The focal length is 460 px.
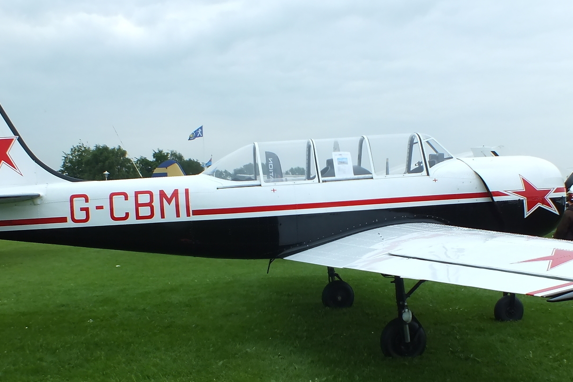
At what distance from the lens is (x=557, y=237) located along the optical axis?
24.0 feet

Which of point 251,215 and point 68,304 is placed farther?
point 68,304

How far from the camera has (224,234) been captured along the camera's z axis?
229 inches

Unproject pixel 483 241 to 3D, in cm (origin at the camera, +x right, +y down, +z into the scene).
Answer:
(190, 49, 438)

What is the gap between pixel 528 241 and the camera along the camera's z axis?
166 inches

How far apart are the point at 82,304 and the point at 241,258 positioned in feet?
10.1

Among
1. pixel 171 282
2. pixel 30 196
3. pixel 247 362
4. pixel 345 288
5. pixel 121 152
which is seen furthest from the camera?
pixel 121 152

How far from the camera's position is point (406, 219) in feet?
19.3

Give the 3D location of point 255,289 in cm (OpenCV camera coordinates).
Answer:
(-52, 169, 793)

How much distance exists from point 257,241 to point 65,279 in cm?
583

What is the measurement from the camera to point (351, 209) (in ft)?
19.1

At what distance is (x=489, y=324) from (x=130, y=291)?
583cm

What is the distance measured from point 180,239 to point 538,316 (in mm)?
4791

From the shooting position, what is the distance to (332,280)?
6982mm

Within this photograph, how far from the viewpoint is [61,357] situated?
500cm

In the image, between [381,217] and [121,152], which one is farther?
[121,152]

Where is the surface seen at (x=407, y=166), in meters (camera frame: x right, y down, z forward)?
(1.61, -0.32, 6.05)

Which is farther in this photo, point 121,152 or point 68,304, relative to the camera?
point 121,152

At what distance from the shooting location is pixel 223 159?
6.08 metres

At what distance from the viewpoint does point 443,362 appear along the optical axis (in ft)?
14.9

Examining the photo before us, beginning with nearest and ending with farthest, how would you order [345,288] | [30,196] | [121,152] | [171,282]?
[30,196] → [345,288] → [171,282] → [121,152]

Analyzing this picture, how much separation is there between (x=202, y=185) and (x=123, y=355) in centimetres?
210

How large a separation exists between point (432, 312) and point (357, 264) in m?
2.43
